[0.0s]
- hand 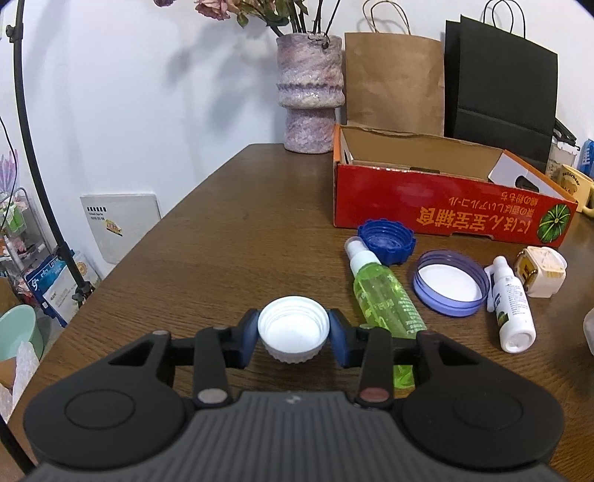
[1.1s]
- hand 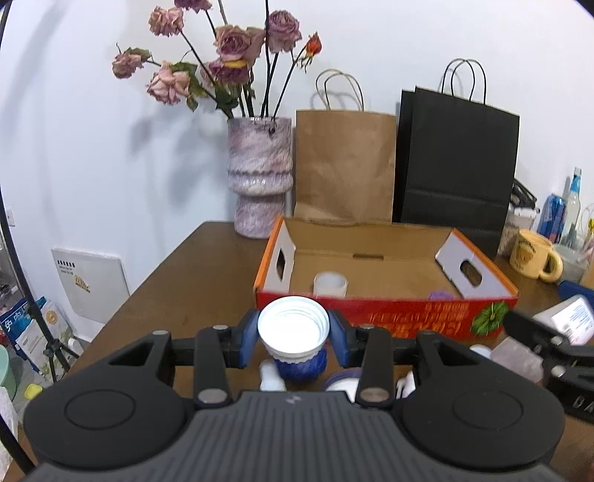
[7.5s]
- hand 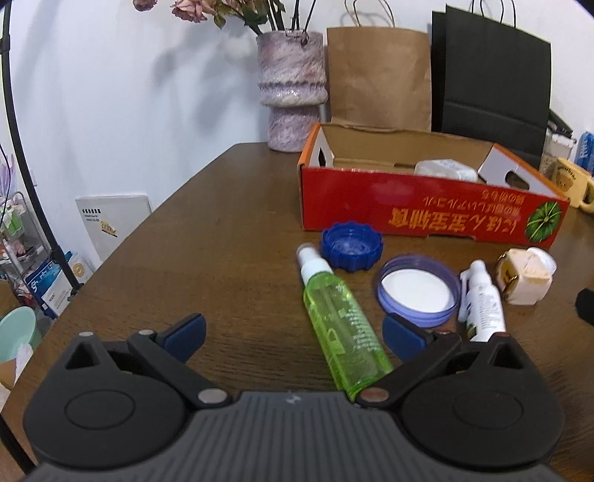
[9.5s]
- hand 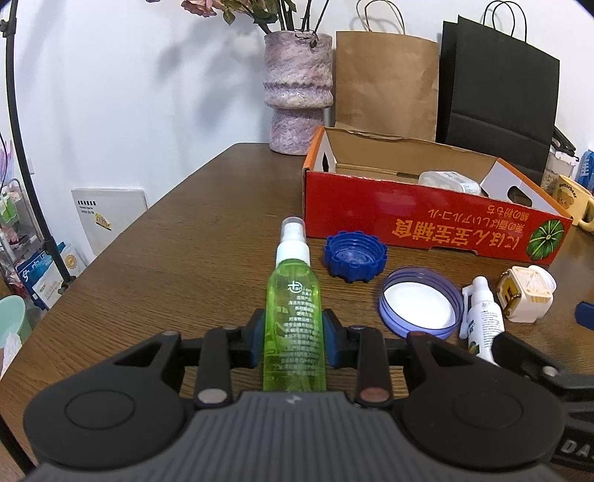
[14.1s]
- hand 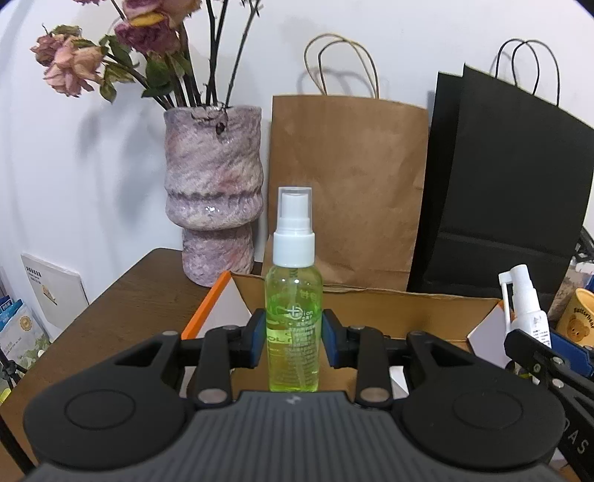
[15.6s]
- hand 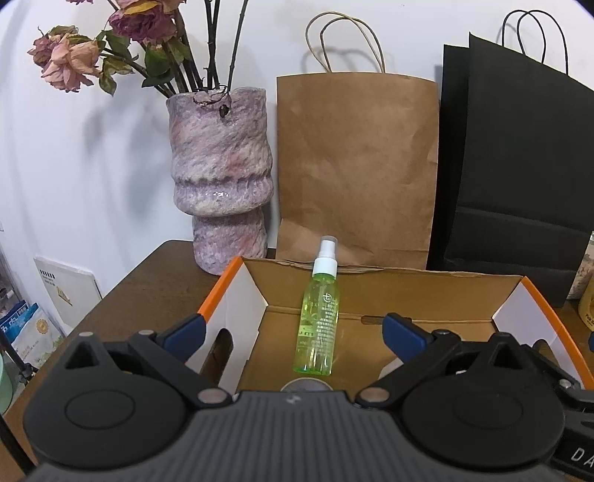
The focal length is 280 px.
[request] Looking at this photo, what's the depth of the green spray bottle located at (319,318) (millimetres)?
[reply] ~227 mm
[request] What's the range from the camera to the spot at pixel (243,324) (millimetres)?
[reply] ~251 mm
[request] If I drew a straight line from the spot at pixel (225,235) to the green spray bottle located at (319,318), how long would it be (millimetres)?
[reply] ~176 mm
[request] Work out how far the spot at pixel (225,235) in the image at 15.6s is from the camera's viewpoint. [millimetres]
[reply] ~344 mm
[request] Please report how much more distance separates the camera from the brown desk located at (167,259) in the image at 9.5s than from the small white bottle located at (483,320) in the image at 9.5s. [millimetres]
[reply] ~91 mm
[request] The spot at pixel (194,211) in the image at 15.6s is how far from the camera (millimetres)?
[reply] ~311 mm
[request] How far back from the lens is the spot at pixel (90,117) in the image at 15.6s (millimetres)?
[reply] ~412 mm
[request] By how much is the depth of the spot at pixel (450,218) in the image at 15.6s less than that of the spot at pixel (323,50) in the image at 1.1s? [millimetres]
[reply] 205 mm
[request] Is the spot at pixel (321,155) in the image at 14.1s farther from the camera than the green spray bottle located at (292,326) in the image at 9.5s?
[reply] Yes
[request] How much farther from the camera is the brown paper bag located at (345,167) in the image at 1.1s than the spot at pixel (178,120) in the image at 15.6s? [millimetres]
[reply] 261 mm
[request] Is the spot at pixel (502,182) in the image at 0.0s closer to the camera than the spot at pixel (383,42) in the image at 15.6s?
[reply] No
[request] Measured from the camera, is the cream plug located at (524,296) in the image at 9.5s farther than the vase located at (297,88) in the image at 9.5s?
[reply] No
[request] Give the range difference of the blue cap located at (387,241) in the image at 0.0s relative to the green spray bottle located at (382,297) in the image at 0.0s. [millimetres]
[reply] ~83 mm
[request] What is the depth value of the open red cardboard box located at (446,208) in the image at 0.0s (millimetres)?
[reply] ~252 mm
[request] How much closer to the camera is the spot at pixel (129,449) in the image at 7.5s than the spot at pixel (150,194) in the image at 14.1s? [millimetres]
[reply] 424 mm
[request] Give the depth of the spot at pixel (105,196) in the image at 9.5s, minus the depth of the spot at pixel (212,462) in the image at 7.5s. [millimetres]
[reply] 762 mm
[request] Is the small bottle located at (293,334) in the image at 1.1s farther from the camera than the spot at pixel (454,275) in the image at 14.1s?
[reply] No
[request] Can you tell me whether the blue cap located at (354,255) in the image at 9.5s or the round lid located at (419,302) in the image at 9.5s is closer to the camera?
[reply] The round lid
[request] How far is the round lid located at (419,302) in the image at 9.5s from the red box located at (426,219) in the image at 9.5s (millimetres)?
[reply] ~85 mm
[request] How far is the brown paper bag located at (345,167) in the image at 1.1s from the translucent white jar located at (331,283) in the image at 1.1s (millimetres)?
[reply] ~257 mm
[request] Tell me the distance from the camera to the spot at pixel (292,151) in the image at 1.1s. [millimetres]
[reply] ~569 mm
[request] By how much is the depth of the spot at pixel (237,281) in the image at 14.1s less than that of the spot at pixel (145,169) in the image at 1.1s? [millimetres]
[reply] 348 mm
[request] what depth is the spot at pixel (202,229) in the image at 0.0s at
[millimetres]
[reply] ~295 mm
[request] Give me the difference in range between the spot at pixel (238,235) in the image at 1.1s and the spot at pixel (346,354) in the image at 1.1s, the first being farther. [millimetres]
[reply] ~477 mm
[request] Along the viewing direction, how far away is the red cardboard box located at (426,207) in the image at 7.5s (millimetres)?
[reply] ~245 mm
